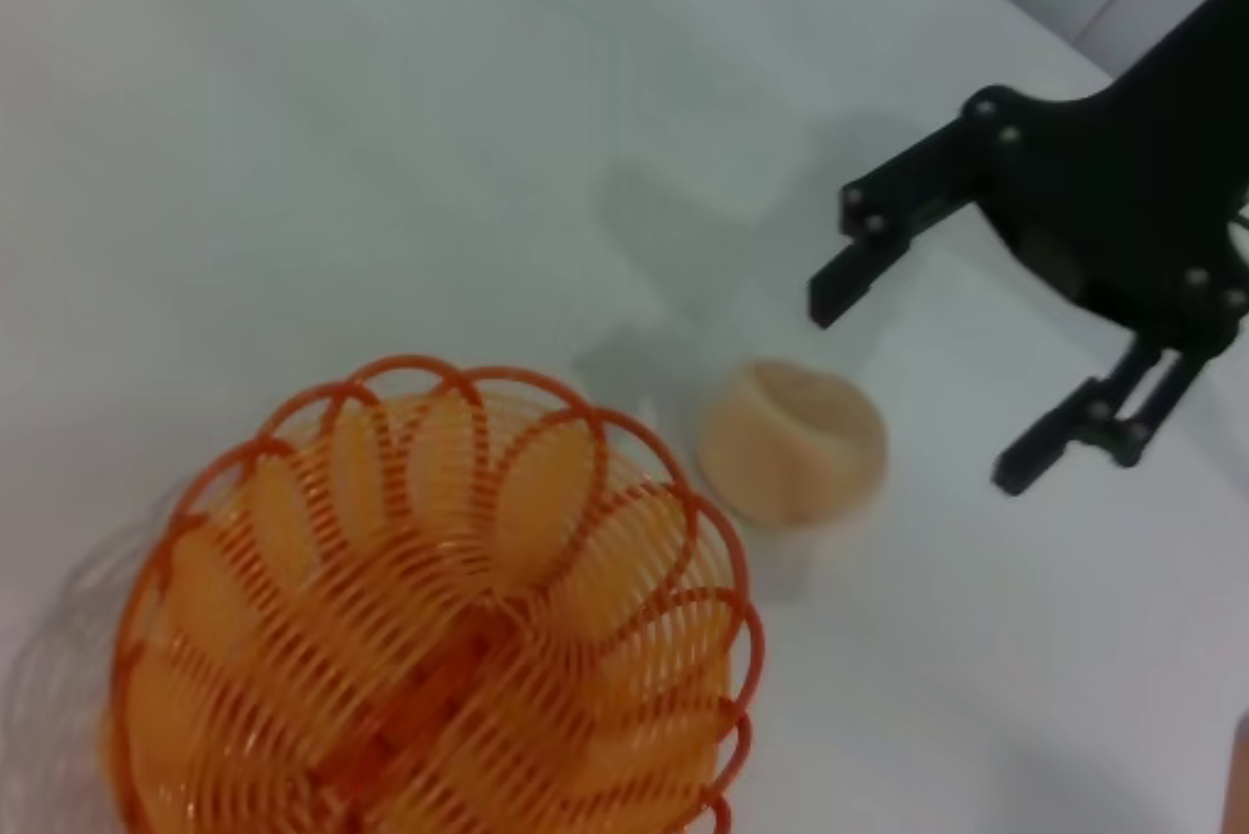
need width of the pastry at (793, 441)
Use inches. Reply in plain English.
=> Width-wise, the pastry at (793, 441) comes in at 2.3 in.
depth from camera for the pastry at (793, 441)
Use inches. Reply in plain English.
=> The range from the camera to the pastry at (793, 441) is 17.2 in.
